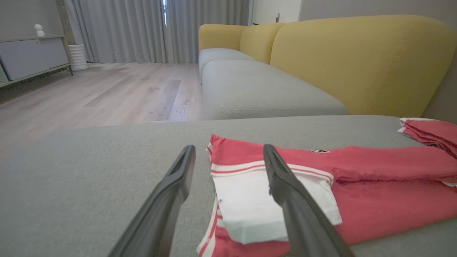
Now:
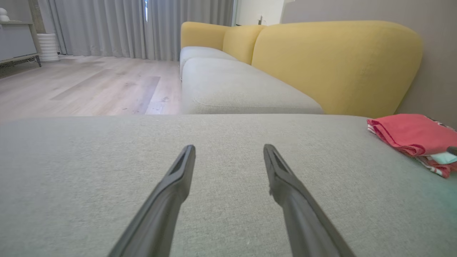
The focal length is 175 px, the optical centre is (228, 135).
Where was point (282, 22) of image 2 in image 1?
[300, 19]
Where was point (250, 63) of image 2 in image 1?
[268, 62]
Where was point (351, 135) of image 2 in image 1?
[377, 137]
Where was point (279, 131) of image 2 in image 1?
[303, 135]
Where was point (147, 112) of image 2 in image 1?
[171, 115]
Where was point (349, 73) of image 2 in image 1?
[374, 70]
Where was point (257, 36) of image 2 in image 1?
[275, 35]
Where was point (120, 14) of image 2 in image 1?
[141, 21]
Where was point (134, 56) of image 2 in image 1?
[155, 61]
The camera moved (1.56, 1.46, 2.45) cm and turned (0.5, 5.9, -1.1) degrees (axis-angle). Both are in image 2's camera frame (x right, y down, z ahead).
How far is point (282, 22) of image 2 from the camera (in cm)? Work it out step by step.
Match in image 1: (300, 19)
Lens distortion: small
Corrected for the turn = (300, 19) rotated by (-0.5, -5.9, 1.1) degrees = (281, 26)
Disparity in y = 26 - 22 = 4 px, too small to triangulate
Depth by eye ≈ 161.9 cm
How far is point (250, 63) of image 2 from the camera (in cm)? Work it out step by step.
Match in image 1: (268, 62)
Lens distortion: small
Corrected for the turn = (268, 62) rotated by (-0.5, -5.9, 1.1) degrees = (251, 66)
Disparity in y = 66 - 63 = 3 px, too small to triangulate
Depth by eye ≈ 162.0 cm
